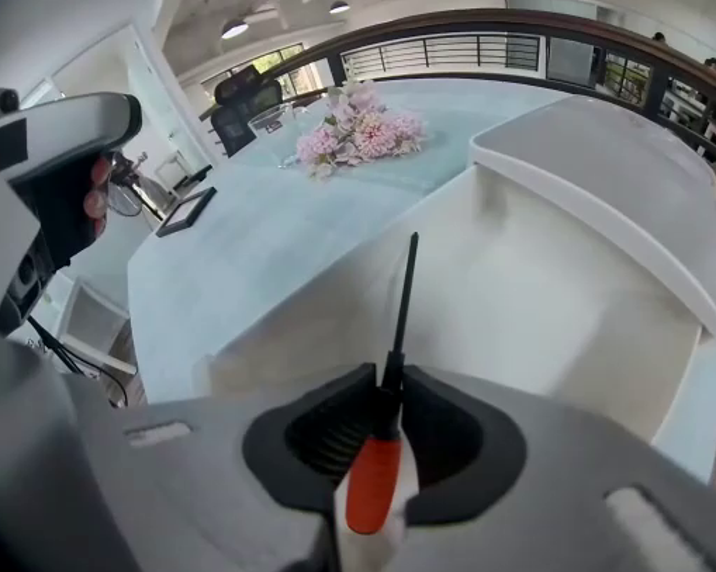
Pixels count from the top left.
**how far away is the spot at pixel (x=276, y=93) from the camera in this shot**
roughly 980 mm

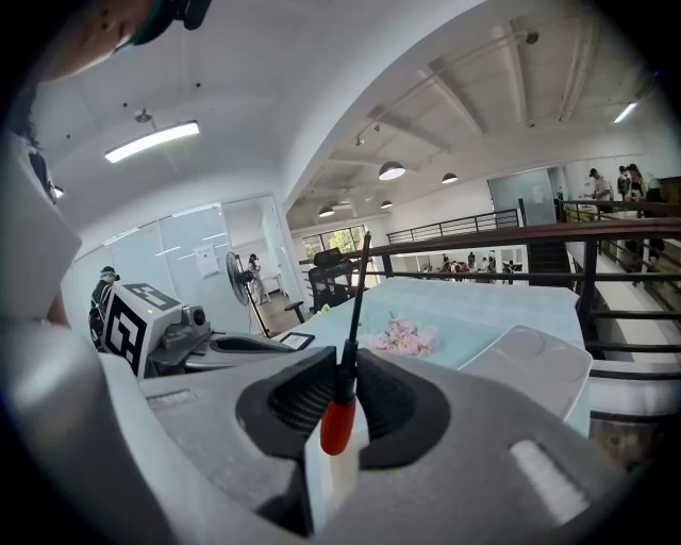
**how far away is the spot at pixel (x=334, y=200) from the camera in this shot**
roughly 5603 mm

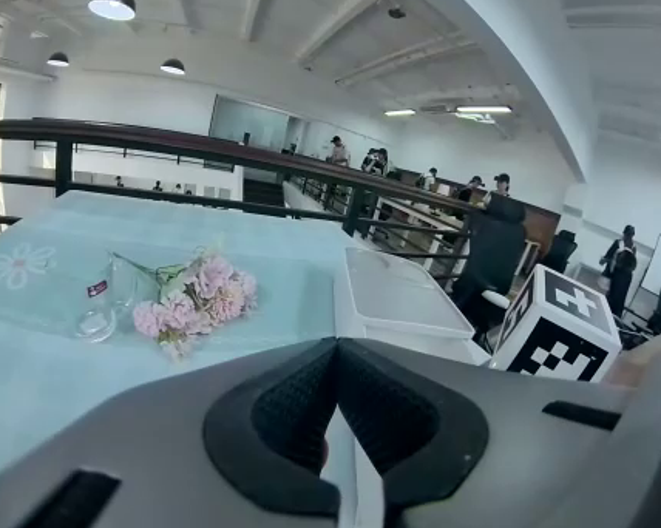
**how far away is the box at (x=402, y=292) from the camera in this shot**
roughly 407 mm

